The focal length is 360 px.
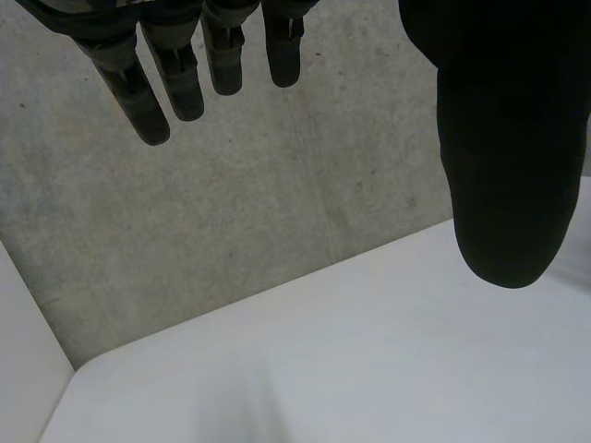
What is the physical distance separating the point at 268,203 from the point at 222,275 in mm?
176

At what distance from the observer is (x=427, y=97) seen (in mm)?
778

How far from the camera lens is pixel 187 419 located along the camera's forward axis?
0.476 metres

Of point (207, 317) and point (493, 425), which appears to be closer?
point (493, 425)

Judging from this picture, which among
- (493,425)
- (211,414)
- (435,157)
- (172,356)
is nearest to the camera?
(493,425)

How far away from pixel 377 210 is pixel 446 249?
16.8 cm

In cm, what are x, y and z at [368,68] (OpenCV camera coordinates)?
(14.7, -31.6, 73.1)

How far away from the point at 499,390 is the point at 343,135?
0.527 meters

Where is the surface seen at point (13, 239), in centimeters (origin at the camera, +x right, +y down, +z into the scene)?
(-49.8, 2.6, 63.2)

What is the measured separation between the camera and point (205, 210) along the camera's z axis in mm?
708

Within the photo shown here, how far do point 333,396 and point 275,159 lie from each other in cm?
44.9

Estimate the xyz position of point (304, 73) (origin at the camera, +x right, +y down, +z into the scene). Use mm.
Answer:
(15, -293, 698)

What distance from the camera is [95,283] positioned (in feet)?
2.245

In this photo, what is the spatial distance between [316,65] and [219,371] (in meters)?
0.577

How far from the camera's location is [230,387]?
514 millimetres

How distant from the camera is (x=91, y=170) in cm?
63.9

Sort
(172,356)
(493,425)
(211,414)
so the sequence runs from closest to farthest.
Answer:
(493,425)
(211,414)
(172,356)

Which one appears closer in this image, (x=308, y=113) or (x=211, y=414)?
(x=211, y=414)

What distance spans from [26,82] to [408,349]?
71.9 cm

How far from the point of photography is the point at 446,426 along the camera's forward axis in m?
0.363

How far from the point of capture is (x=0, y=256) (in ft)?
2.001

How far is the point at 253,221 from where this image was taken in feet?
2.422
